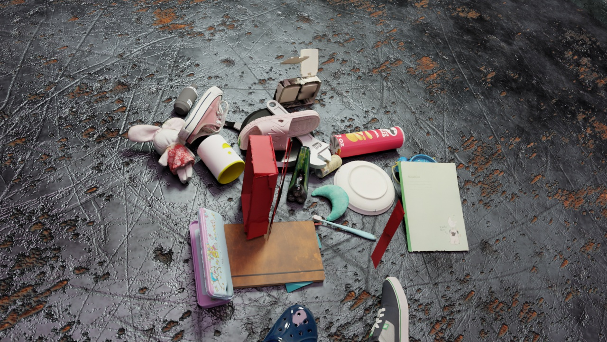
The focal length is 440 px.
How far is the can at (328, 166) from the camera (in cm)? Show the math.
Endpoints: (317, 176), (340, 157)
Real size ≈ 8.6 cm
Apparent size = √((340 - 317)² + (176 - 157)²) = 30 px
Depth = focal length × real size / apparent size = 440 × 8.6 / 30 = 126.1 cm
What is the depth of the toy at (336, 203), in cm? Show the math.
Endpoints: (323, 185), (342, 215)
Real size ≈ 9.6 cm
Apparent size = √((342 - 323)² + (215 - 185)²) = 36 px
Depth = focal length × real size / apparent size = 440 × 9.6 / 36 = 117.3 cm
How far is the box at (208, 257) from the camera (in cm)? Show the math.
Endpoints: (205, 208), (216, 306)
Real size ≈ 22.1 cm
Apparent size = √((216 - 205)² + (306 - 208)²) = 99 px
Depth = focal length × real size / apparent size = 440 × 22.1 / 99 = 98.2 cm
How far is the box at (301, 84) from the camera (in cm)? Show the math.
Endpoints: (302, 49), (302, 105)
Real size ≈ 16.9 cm
Apparent size = 105 - 49 = 56 px
Depth = focal length × real size / apparent size = 440 × 16.9 / 56 = 132.8 cm
